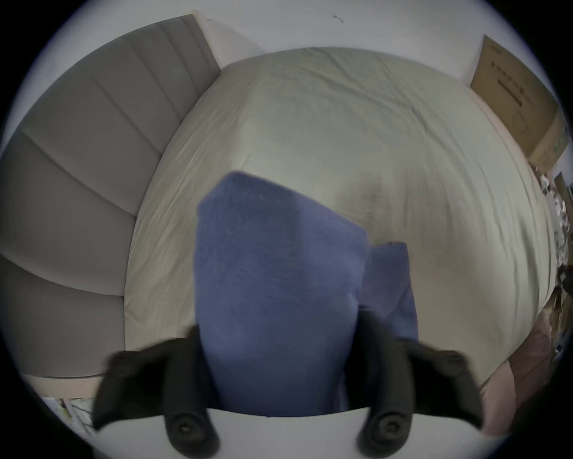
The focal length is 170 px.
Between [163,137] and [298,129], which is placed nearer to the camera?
[298,129]

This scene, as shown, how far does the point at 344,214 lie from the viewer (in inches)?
7.48

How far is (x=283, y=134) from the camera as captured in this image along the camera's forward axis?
25.1 centimetres

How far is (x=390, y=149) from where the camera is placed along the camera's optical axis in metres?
0.210

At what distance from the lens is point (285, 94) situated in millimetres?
299

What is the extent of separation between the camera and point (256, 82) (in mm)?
354

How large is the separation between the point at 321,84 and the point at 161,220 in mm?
444

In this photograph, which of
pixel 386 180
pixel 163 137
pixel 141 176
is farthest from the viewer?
pixel 163 137

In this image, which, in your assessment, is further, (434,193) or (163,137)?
(163,137)

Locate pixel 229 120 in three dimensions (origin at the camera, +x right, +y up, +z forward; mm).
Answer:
(-119, 230, 296)

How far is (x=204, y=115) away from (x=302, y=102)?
0.248 metres

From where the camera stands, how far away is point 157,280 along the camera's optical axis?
205mm

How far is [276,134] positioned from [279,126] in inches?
0.83

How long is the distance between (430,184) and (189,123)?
532 millimetres

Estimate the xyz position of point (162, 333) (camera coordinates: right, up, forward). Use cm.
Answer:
(-18.3, -15.3, 17.6)

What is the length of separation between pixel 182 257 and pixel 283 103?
33.7cm

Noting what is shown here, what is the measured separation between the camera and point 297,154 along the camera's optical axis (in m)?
0.230

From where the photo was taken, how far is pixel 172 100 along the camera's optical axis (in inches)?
11.68

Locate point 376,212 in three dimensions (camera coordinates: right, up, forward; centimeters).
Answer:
(10.7, 2.2, 18.5)

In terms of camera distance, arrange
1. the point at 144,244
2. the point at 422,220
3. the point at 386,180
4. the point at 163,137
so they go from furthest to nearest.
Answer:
the point at 163,137 > the point at 144,244 > the point at 386,180 > the point at 422,220

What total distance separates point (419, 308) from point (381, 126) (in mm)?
283

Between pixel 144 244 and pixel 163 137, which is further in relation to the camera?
pixel 163 137

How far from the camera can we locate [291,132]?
9.81 inches
